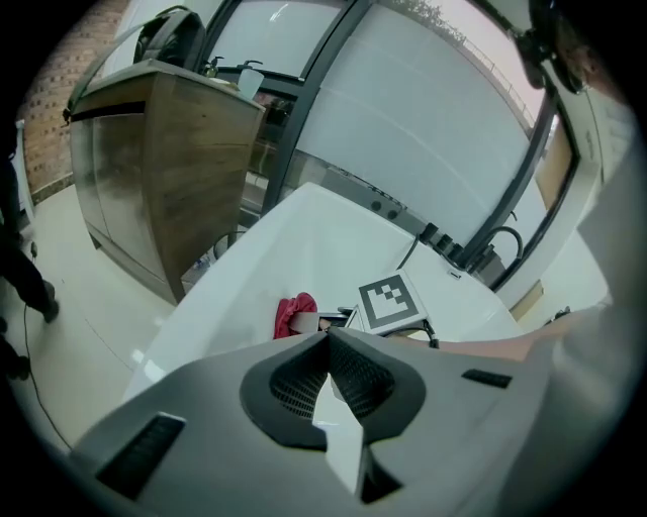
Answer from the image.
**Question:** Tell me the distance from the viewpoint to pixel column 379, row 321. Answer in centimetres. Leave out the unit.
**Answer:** 15.5

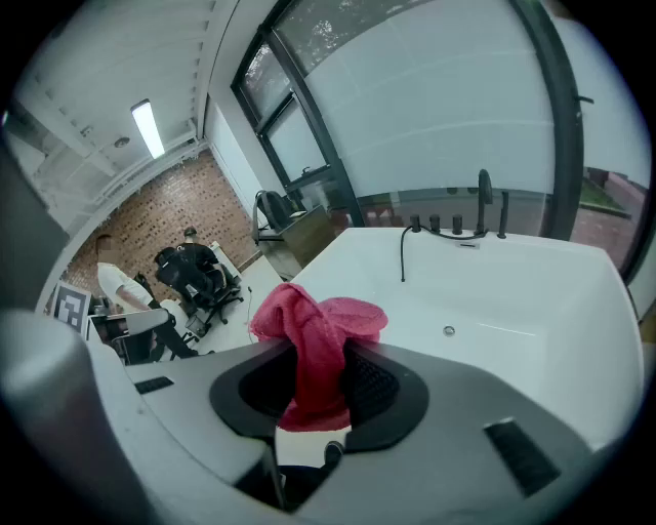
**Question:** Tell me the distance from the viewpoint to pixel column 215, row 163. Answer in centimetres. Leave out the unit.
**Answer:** 203.1

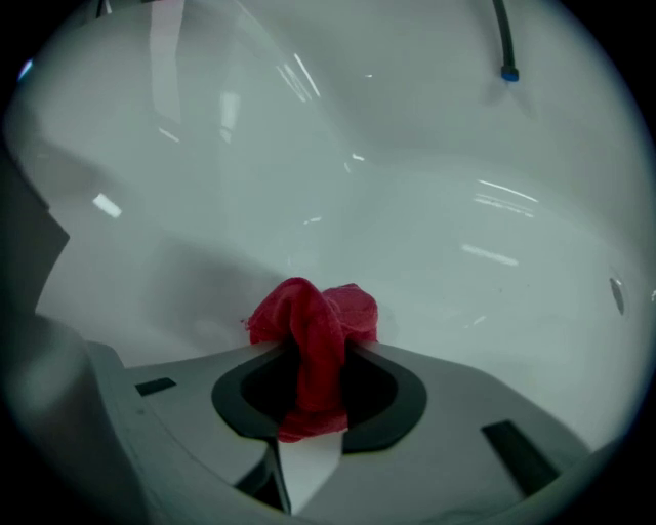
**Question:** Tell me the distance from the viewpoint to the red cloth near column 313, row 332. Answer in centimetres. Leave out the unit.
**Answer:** 8.3

